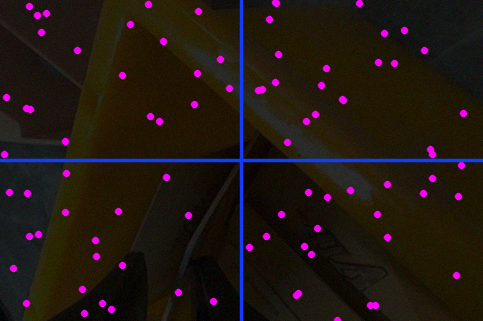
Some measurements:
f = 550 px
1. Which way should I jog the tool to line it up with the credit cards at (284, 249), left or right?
Right
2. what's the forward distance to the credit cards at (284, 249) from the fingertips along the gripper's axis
Around 18 millimetres
